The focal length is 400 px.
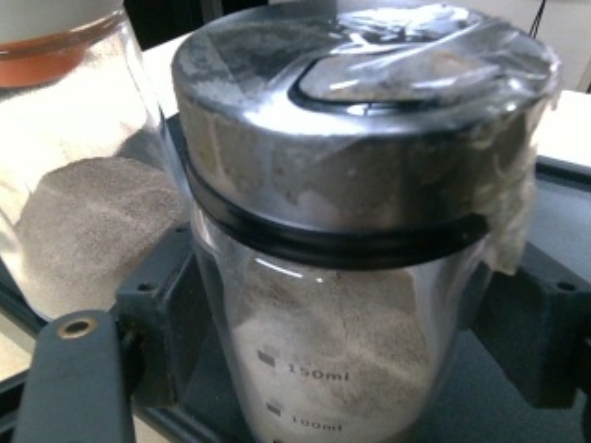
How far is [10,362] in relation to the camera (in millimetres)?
205

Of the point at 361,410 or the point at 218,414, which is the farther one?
the point at 218,414

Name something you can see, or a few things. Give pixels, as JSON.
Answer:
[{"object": "white-lidded jar", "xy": [41, 185]}]

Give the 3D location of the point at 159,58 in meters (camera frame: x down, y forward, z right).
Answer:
(-0.215, 0.531, -0.178)

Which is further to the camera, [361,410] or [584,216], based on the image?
[584,216]

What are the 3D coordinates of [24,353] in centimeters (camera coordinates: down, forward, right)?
(6.8, 20.9, -14.0)

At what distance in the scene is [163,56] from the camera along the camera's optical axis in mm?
536

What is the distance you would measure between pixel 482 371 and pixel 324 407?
0.132 metres

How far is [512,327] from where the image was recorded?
0.254 feet

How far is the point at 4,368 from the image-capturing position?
20.3 cm

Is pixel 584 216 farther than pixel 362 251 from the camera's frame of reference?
Yes

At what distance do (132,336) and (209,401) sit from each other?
112 millimetres

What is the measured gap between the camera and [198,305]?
0.084m

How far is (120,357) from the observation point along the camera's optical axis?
58mm

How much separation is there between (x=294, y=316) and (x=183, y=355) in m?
0.028

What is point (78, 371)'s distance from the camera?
0.179 feet

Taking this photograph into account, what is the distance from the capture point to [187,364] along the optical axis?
0.258 ft
